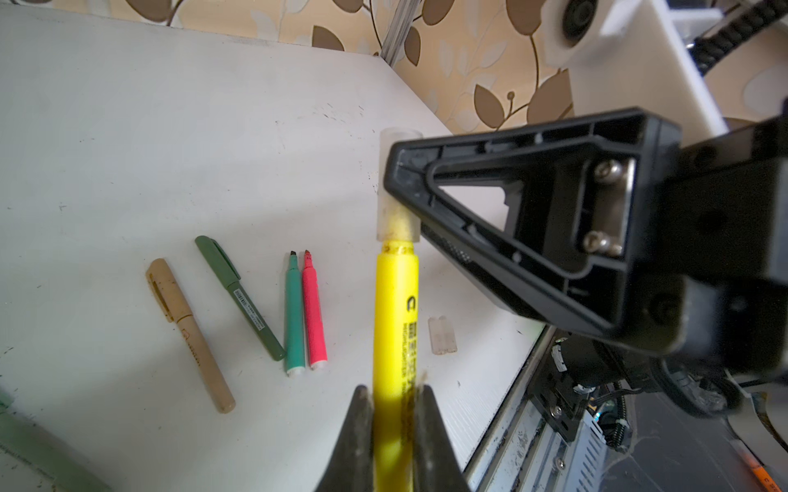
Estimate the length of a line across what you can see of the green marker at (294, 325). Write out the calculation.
Actual size ~ 11.7 cm
Opposite edges: (294, 251), (295, 374)
Size in the image = sqrt((295 - 294)**2 + (374 - 251)**2) = 123 px
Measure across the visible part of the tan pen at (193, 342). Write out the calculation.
Actual size ~ 13.5 cm
Opposite edges: (152, 262), (228, 412)
Size in the image = sqrt((228 - 152)**2 + (412 - 262)**2) = 168 px
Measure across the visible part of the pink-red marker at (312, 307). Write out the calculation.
Actual size ~ 11.7 cm
Opposite edges: (306, 250), (319, 367)
Size in the image = sqrt((319 - 306)**2 + (367 - 250)**2) = 118 px
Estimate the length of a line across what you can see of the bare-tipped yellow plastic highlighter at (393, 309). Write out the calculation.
Actual size ~ 1.3 cm
Opposite edges: (375, 309), (417, 310)
Size in the image = sqrt((417 - 375)**2 + (310 - 309)**2) = 42 px
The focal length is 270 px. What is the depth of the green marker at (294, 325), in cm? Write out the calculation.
Depth = focal length * actual size / size in the image = 270 * 11.7 / 123 = 25.7 cm
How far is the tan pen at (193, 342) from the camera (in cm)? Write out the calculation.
Depth = focal length * actual size / size in the image = 270 * 13.5 / 168 = 21.7 cm
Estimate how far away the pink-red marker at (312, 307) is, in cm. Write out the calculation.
Depth = focal length * actual size / size in the image = 270 * 11.7 / 118 = 26.8 cm
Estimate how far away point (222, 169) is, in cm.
32.9
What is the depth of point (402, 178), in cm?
9.6
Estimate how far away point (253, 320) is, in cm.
24.6
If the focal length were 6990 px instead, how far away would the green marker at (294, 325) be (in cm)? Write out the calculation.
Depth = focal length * actual size / size in the image = 6990 * 11.7 / 123 = 664.9 cm
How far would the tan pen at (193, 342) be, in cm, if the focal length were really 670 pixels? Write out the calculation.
Depth = focal length * actual size / size in the image = 670 * 13.5 / 168 = 53.8 cm
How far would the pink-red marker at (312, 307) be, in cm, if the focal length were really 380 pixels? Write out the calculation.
Depth = focal length * actual size / size in the image = 380 * 11.7 / 118 = 37.7 cm
